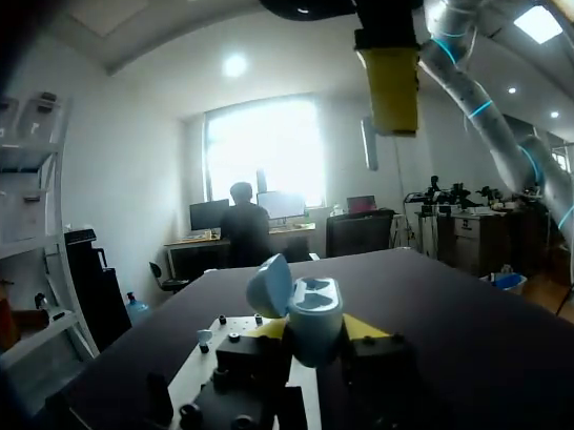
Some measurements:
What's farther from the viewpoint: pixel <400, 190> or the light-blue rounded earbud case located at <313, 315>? Pixel <400, 190> is farther.
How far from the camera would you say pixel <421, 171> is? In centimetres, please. I'd say 245.5 cm.
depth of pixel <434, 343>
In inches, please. The camera is 7.0 in from pixel <434, 343>.
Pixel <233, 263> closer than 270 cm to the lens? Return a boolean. True
